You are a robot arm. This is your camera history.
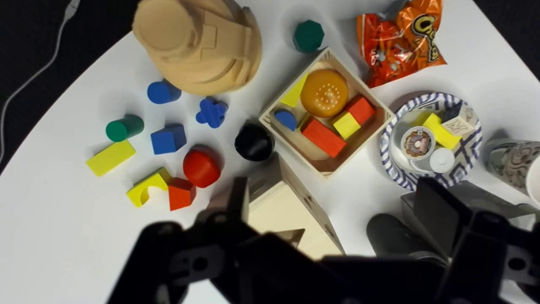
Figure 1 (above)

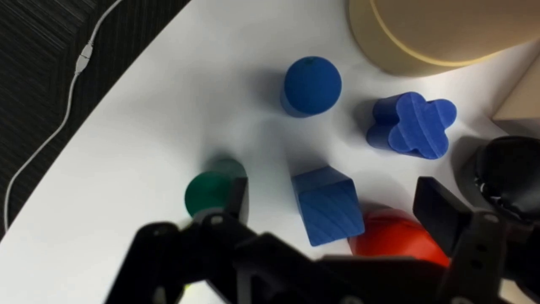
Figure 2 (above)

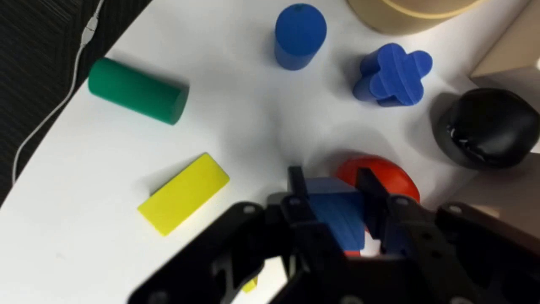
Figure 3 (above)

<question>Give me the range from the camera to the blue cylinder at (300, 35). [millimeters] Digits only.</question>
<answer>174</answer>
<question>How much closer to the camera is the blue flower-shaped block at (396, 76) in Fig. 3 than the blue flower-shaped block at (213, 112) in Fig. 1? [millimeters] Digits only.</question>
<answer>234</answer>
